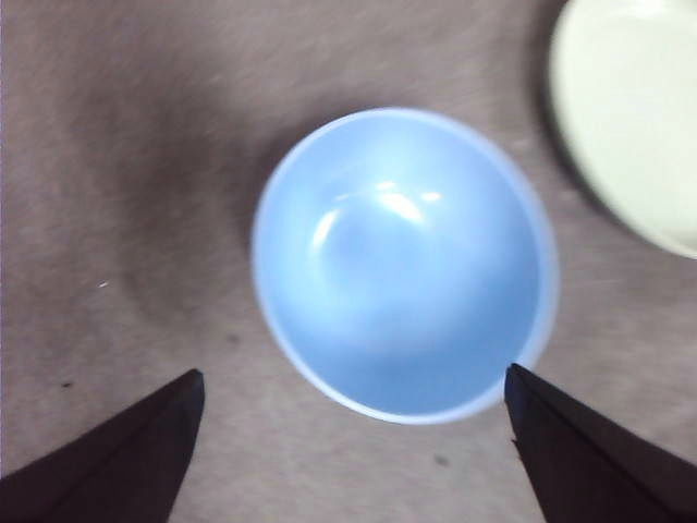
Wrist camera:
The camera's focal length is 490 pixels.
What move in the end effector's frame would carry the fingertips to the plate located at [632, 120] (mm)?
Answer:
179 right, 44 up, 233 forward
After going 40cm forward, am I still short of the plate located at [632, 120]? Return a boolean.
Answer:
False
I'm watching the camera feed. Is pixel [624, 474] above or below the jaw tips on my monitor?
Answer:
Below
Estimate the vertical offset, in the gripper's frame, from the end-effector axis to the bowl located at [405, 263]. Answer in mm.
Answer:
23 down
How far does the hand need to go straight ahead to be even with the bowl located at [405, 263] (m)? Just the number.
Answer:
0.144
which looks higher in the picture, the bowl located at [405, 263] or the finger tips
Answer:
The bowl located at [405, 263]
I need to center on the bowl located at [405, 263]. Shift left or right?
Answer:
right
